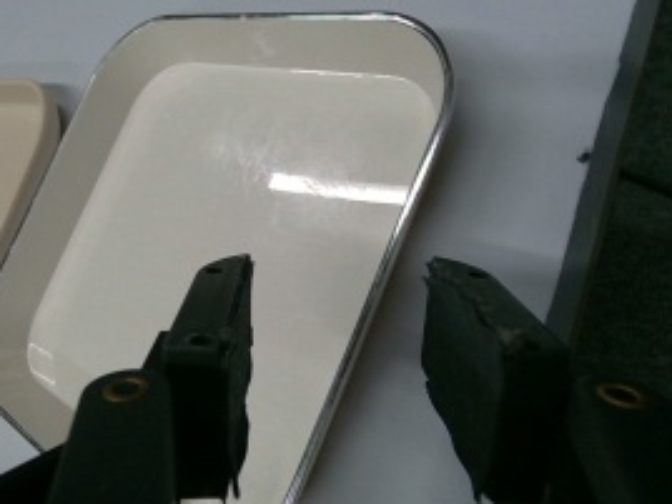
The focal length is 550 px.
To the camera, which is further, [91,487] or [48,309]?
[48,309]

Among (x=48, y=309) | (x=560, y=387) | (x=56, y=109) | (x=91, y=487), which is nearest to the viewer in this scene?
(x=91, y=487)

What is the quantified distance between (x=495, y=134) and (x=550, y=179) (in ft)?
0.061

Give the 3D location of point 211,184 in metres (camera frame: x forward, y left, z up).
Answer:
(0.179, 0.042, 0.023)

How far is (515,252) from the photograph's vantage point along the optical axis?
0.433ft

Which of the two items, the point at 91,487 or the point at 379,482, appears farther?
the point at 379,482

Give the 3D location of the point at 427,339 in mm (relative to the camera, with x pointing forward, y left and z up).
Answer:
(101, -16, -16)

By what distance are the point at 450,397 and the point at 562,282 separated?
5.1 cm

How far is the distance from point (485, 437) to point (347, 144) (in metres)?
0.100

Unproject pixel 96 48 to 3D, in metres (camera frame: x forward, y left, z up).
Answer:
(0.238, 0.108, 0.092)

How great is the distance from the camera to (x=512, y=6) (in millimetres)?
150

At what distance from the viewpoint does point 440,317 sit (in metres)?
0.095

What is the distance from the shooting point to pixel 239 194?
17.2 cm

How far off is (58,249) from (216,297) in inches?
5.80

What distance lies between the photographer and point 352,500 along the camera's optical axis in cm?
12.8

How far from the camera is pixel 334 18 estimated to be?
15.6 centimetres

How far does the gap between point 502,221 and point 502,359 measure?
0.069 m

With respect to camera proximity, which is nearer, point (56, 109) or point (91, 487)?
point (91, 487)

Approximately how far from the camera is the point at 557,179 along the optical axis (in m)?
0.133

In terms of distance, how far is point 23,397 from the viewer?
18.0 centimetres

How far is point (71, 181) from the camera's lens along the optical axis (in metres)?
0.204

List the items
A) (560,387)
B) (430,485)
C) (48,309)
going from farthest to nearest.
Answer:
(48,309)
(430,485)
(560,387)

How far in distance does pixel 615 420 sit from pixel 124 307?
15.7 centimetres
